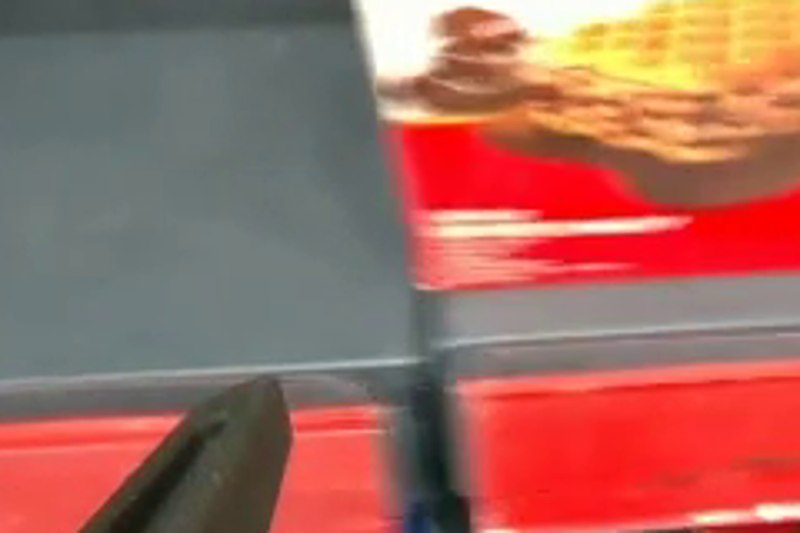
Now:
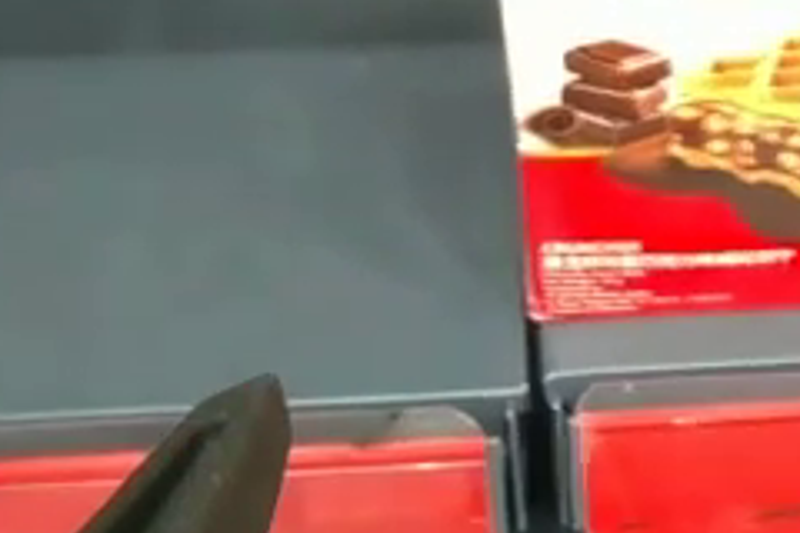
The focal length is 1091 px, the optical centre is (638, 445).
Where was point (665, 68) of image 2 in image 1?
[520, 34]
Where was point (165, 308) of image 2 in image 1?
[64, 283]
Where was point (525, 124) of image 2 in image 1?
[389, 92]
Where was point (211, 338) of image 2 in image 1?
[108, 311]
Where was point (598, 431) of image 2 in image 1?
[487, 398]
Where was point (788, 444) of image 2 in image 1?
[677, 412]
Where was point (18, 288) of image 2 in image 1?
out of view
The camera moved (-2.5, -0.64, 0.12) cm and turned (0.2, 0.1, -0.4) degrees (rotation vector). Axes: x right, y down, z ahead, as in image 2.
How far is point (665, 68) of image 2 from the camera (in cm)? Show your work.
In image 1: (520, 34)
Lens distortion: small
With the camera's turn undone = (520, 34) rotated by (-0.2, -0.1, 0.4) degrees = (521, 37)
Parallax in x = 521 - 665 = -144 px
Pixels from centre = 521 - 638 = -117 px
Depth = (focal length * move right - pixels from centre * move ahead) / parallax = (1091 * (-2.5) - (-117) * 0.12) / (-144) = (-2727.5 - (-14.04)) / (-144) = -2713.46 / (-144) = 18.8 cm
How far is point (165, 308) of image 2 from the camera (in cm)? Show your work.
In image 1: (64, 283)
Lens distortion: small
With the camera's turn undone = (64, 283) rotated by (-0.2, -0.1, 0.4) degrees = (63, 283)
Parallax in x = 63 - 165 = -102 px
Pixels from centre = 63 - 638 = -575 px
Depth = (focal length * move right - pixels from centre * move ahead) / parallax = (1091 * (-2.5) - (-575) * 0.12) / (-102) = (-2727.5 - (-69)) / (-102) = -2658.5 / (-102) = 26.1 cm
